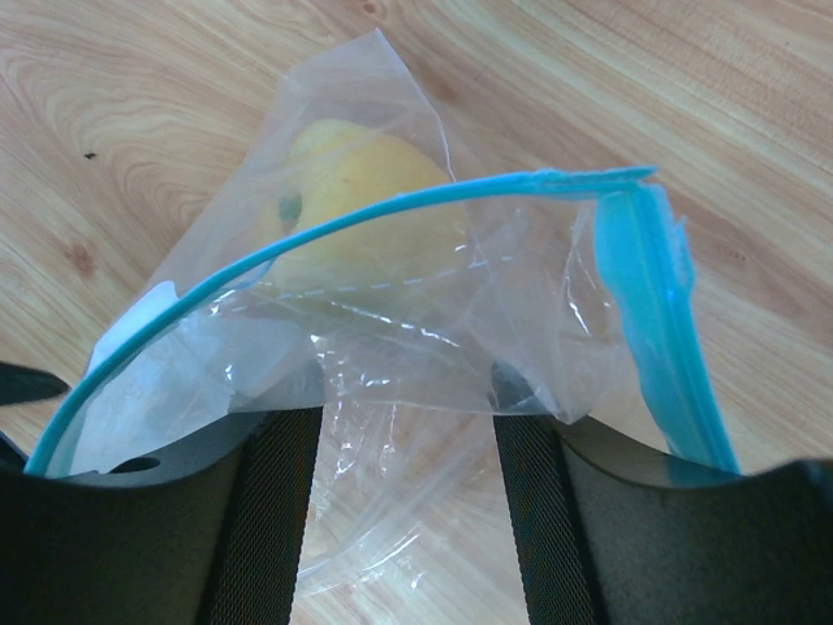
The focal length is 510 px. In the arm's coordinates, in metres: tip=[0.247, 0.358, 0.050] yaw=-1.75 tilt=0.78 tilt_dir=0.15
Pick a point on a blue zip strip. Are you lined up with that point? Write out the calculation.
Blue zip strip: pixel (391, 205)
Spot straight below the gripper: (420, 368)
Offset right in the picture ≈ -0.009 m
Offset up in the picture ≈ 0.051 m
Picture right, in the arm's axes = (cos(yaw), sin(yaw)) = (cos(-1.75), sin(-1.75)) = (-0.178, -0.984)
Picture up, in the arm's axes = (-sin(yaw), cos(yaw)) = (0.984, -0.178)
Move = offset right · picture right + offset up · picture up = -0.009 · (-0.178, -0.984) + 0.051 · (0.984, -0.178) = (0.052, 0.000) m
Goal = tip + move = (0.247, 0.358) + (0.052, 0.000) = (0.299, 0.358) m
Distance to move = √(0.052² + 0.000²) = 0.052 m
Lined up (within 0.02 m)? 0.052 ≥ 0.02, so no
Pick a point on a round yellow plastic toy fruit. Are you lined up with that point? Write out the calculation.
Round yellow plastic toy fruit: pixel (358, 195)
Spot straight below the gripper: (420, 368)
Offset right in the picture ≈ -0.019 m
Offset up in the picture ≈ 0.054 m
Picture right, in the arm's axes = (cos(yaw), sin(yaw)) = (cos(-1.75), sin(-1.75)) = (-0.178, -0.984)
Picture up, in the arm's axes = (-sin(yaw), cos(yaw)) = (0.984, -0.178)
Move = offset right · picture right + offset up · picture up = -0.019 · (-0.178, -0.984) + 0.054 · (0.984, -0.178) = (0.057, 0.009) m
Goal = tip + move = (0.247, 0.358) + (0.057, 0.009) = (0.304, 0.367) m
Distance to move = √(0.057² + 0.009²) = 0.058 m
Lined up (within 0.02 m)? 0.058 ≥ 0.02, so no
